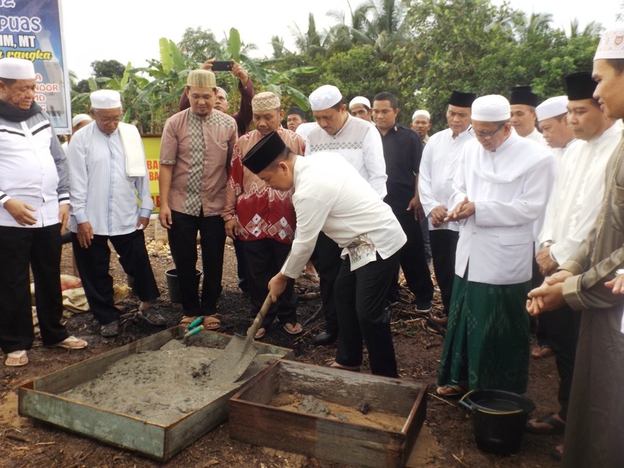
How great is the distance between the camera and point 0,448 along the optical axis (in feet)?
9.82

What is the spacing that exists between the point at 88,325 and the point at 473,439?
138 inches

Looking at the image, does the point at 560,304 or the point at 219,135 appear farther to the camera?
the point at 219,135

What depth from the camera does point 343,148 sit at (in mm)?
4566

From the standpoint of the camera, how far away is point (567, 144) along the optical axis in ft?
13.7

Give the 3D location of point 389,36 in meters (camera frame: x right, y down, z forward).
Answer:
(3.87, -9.84, 26.94)

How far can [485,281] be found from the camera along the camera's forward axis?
3.27 meters

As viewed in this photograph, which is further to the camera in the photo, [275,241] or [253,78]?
[253,78]

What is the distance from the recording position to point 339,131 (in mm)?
4555

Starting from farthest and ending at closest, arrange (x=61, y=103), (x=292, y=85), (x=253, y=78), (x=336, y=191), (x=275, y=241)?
(x=292, y=85)
(x=253, y=78)
(x=61, y=103)
(x=275, y=241)
(x=336, y=191)

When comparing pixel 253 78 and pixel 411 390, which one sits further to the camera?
pixel 253 78

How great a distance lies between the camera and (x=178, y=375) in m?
3.60

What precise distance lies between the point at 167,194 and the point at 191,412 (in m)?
2.21

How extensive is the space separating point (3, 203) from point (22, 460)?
1795mm

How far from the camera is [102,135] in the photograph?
15.1 feet

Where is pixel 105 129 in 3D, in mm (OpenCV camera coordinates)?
(-1744, -884, 4574)

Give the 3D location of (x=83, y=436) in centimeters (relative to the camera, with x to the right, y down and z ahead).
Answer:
(-128, 113, 303)

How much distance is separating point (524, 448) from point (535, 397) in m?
0.75

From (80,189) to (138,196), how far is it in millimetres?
518

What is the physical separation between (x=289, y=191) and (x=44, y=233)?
1891mm

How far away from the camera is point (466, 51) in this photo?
15.1 m

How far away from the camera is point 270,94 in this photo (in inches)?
171

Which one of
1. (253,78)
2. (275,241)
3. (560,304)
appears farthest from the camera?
(253,78)
